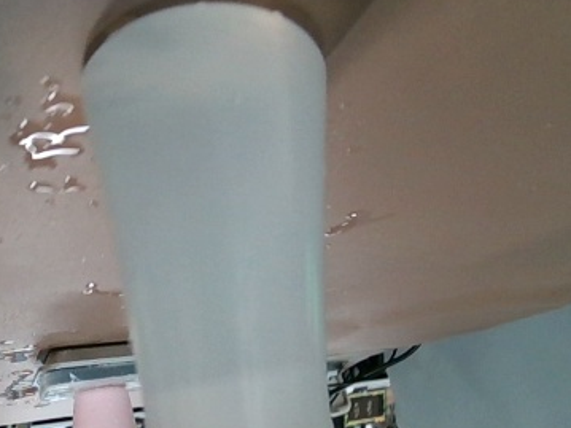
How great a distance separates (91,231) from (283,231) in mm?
169

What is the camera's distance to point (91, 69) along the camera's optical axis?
16.5 cm

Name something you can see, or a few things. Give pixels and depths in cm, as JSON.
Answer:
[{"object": "bottle", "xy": [221, 288], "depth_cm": 14.5}]

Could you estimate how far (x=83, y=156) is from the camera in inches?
8.69

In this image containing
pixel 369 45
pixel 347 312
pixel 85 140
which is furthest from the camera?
pixel 347 312

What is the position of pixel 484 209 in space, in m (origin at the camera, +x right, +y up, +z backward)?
(0.117, 0.002, -0.379)

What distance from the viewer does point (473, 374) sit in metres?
1.885

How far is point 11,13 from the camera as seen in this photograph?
0.145 m

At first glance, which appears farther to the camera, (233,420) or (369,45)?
(369,45)

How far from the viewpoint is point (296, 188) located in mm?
158

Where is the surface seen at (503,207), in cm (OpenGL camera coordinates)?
(12.9, 0.3, -38.3)

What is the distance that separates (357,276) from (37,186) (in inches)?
12.24

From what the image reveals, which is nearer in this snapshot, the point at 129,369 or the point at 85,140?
the point at 85,140

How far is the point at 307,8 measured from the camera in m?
0.167

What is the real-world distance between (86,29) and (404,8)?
8.5 cm

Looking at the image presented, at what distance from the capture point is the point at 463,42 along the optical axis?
0.199 metres

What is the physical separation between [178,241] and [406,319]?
0.713 m

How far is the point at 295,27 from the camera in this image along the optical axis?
167 mm
